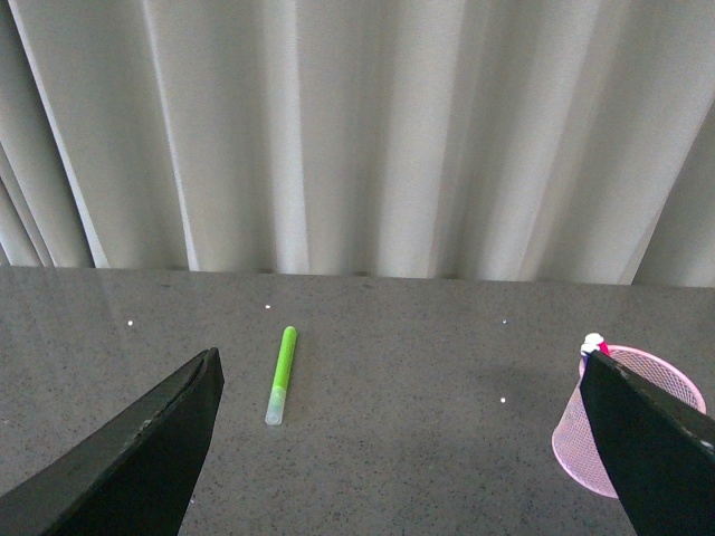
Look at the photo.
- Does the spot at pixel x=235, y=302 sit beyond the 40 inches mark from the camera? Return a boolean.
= false
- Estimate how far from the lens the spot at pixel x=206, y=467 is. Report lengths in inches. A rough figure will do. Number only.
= 15
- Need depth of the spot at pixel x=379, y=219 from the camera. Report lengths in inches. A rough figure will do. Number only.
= 25
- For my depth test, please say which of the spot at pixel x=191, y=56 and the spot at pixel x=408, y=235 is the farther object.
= spot at pixel x=408, y=235
